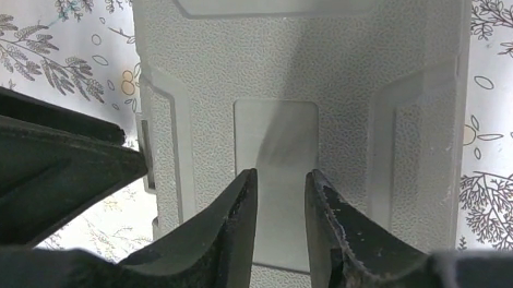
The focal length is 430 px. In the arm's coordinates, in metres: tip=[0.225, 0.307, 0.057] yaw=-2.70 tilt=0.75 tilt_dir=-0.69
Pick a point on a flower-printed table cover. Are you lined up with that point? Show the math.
Flower-printed table cover: at (47, 28)
Spot straight below the gripper: (286, 176)
Offset right in the image ≈ -0.167 m
Offset up in the image ≈ 0.054 m
Image right, in the arm's axes = (cos(yaw), sin(yaw)) = (cos(-2.70), sin(-2.70)) = (-0.904, -0.427)
Image up, in the arm's axes = (-sin(yaw), cos(yaw)) = (0.427, -0.904)
Move = offset right * image right + offset up * image up = -0.167 * (-0.904, -0.427) + 0.054 * (0.427, -0.904) = (0.174, 0.022) m
New position = tip + move = (0.225, 0.307) + (0.174, 0.022) = (0.399, 0.329) m
Length of the move = sqrt(0.174^2 + 0.022^2) = 0.175 m
Lined up (within 0.02 m)? 0.175 >= 0.02, so no
